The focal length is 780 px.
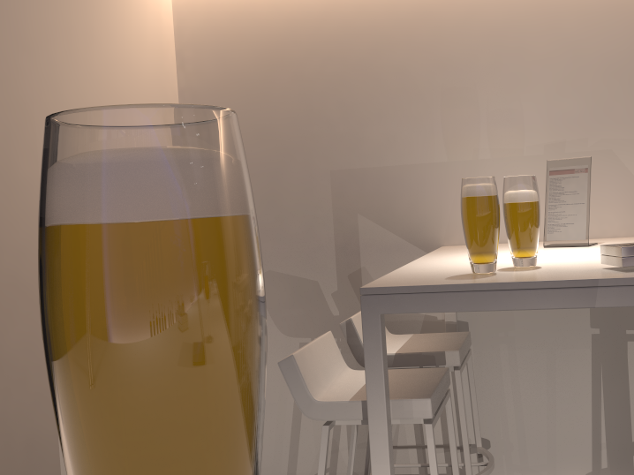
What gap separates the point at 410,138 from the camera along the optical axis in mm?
3417

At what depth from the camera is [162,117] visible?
1.13 feet

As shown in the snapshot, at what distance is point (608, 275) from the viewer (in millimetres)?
1860

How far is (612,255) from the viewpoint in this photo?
1.96 m

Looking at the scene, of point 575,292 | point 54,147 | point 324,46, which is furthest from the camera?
point 324,46

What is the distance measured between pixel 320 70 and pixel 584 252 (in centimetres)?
152

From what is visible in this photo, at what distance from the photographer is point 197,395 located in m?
0.35

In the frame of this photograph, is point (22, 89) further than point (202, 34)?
No

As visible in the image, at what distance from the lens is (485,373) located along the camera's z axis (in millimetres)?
3379

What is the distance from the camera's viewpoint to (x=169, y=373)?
1.12 feet

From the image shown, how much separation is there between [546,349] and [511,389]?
23cm

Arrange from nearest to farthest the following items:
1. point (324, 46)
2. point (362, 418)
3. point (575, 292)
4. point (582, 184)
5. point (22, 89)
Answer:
point (575, 292) → point (362, 418) → point (22, 89) → point (582, 184) → point (324, 46)

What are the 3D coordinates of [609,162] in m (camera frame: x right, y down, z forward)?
(1.21, -0.31, 3.18)

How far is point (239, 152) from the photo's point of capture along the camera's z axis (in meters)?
0.38

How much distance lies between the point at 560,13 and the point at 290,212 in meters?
1.46

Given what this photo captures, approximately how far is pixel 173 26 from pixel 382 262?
149 cm

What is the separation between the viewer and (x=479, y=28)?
130 inches

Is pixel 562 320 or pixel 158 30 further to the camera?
pixel 158 30

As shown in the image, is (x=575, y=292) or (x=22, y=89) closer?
(x=575, y=292)

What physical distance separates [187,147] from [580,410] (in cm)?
324

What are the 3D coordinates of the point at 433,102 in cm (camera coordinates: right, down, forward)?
(51, -59, 338)

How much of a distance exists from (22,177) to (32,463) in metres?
0.93

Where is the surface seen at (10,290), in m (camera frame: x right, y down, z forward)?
(-0.97, 0.17, 2.56)
